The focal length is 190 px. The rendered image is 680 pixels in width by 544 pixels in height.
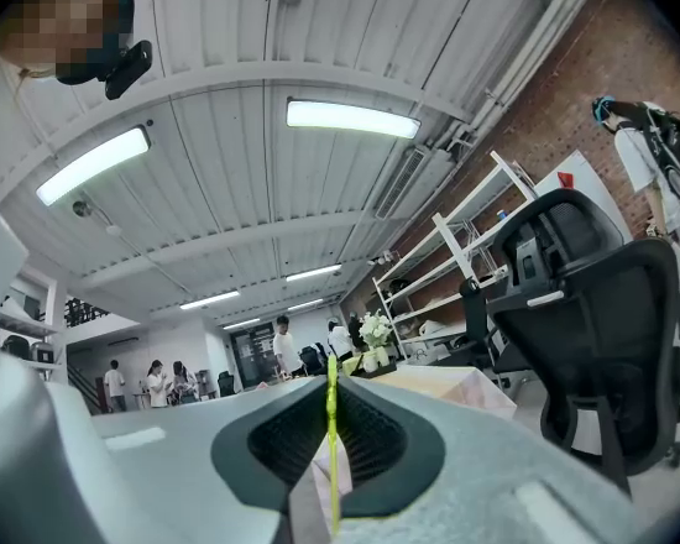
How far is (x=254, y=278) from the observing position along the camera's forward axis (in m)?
3.871

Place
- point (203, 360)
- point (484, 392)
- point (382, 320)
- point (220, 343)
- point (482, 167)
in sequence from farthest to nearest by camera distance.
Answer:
point (220, 343), point (203, 360), point (482, 167), point (382, 320), point (484, 392)

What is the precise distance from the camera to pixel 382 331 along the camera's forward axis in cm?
95.5

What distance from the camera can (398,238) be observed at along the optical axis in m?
3.754

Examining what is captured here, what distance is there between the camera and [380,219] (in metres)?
3.029

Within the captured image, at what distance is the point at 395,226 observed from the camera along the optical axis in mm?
3908

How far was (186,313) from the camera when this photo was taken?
3.907m

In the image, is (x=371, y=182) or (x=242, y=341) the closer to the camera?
(x=371, y=182)

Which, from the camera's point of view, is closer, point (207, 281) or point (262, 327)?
point (207, 281)

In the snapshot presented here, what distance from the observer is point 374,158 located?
2.178 metres

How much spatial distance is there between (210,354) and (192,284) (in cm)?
196.7

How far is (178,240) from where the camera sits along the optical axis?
2.059m

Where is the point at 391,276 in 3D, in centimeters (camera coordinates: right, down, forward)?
(98.4, 7.7, 351.5)

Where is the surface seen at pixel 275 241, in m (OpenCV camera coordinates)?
(-1.085, -0.517, 3.022)

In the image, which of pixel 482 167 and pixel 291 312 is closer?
pixel 482 167

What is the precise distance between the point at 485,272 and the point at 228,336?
6.157 m

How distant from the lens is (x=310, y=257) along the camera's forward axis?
3.987 meters

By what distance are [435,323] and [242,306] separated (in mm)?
4752

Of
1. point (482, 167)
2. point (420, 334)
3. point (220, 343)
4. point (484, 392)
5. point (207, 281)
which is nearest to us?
point (484, 392)

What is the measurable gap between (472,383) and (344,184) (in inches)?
99.55

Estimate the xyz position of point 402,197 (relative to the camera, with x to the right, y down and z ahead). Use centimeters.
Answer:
(92.5, -111.8, 262.7)

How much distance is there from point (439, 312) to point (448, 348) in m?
1.397

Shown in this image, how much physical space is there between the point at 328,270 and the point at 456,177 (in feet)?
9.250
